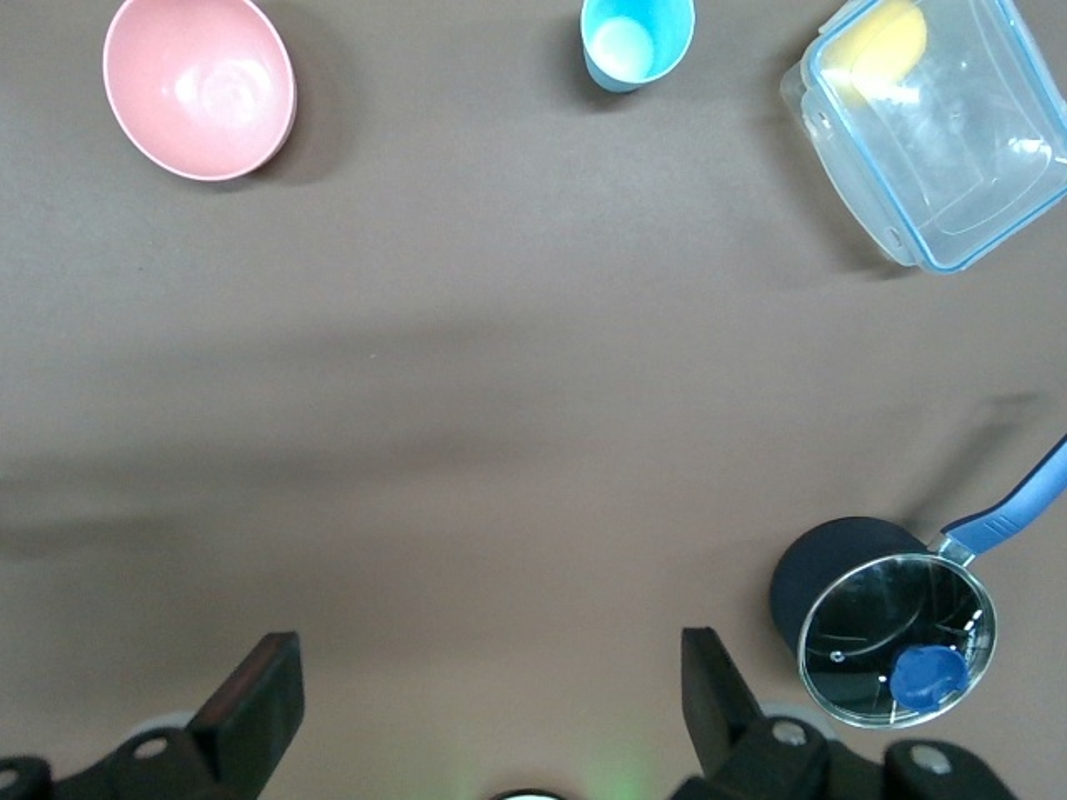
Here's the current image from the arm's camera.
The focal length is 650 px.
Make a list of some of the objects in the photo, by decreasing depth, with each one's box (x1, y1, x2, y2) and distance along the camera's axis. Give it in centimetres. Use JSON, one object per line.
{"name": "blue saucepan", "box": [770, 437, 1067, 728], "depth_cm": 61.2}
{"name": "glass pot lid", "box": [799, 553, 995, 728], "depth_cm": 61.2}
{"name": "blue cup", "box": [580, 0, 695, 93], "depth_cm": 51.0}
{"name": "pink bowl", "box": [103, 0, 295, 180], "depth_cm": 50.0}
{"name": "clear plastic container", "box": [782, 0, 1067, 273], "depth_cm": 49.1}
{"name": "yellow lemon", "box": [820, 0, 927, 105], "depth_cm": 47.0}

